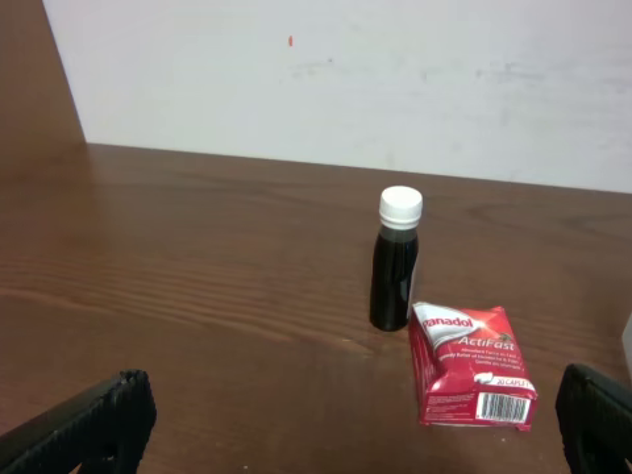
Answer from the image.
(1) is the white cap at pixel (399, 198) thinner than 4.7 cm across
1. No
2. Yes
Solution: 2
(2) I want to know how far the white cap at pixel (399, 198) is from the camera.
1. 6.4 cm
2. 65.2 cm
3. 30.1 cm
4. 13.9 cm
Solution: 3
